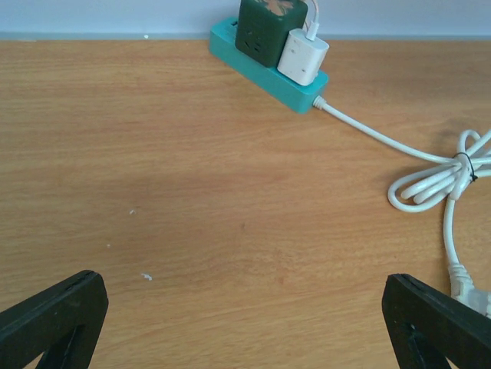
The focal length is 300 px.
### depth of the turquoise socket strip
A: 0.341 metres B: 0.479 metres
A

### Give me the width of the white plug at pixel column 302, row 57, please.
A: 0.084 metres B: 0.060 metres C: 0.042 metres
C

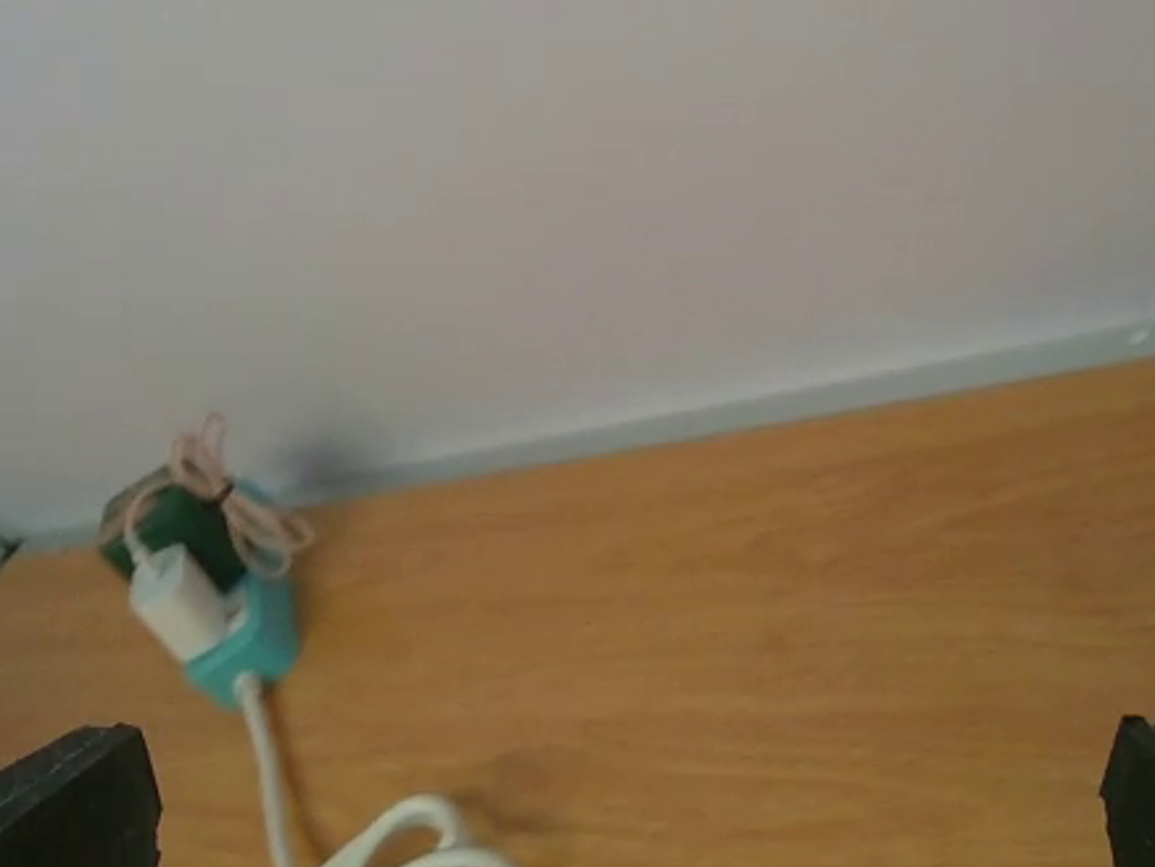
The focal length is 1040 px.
### depth of the white plug at pixel column 172, row 594
A: 0.820 metres B: 0.514 metres
B

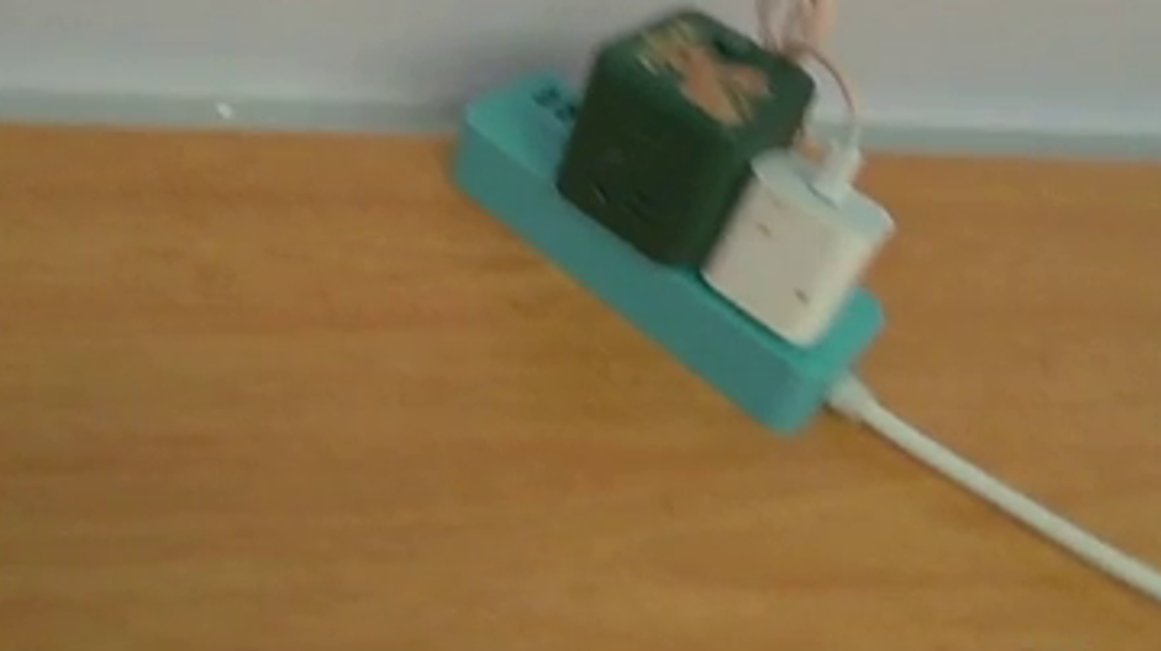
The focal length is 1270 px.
### depth of the turquoise socket strip
A: 0.221 metres B: 0.110 metres C: 0.896 metres D: 0.445 metres
D

